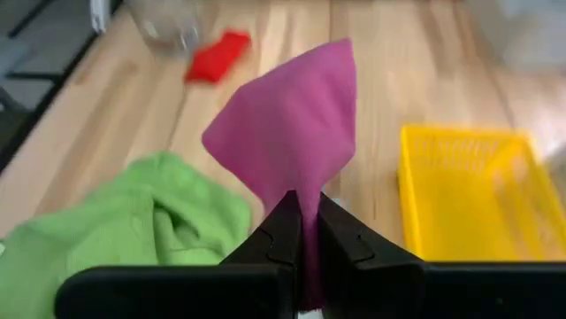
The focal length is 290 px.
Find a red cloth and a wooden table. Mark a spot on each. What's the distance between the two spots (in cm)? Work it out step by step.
Red cloth: pixel (217, 54), depth ≈ 40.5 cm
Wooden table: pixel (371, 61), depth ≈ 40.1 cm
Difference across the image ≈ 21.7 cm
Depth difference = 40.5 - 40.1 = 0.4 cm
Straight-line distance = sqrt(difference across the image^2 + depth difference^2) = sqrt(21.7^2 + 0.4^2) = 21.7 cm
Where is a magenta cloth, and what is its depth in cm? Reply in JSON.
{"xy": [287, 133], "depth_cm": 10.8}
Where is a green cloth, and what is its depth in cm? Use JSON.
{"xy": [133, 221], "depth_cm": 23.1}
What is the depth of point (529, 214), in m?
0.239
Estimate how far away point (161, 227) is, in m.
0.247
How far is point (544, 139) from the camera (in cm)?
31.6
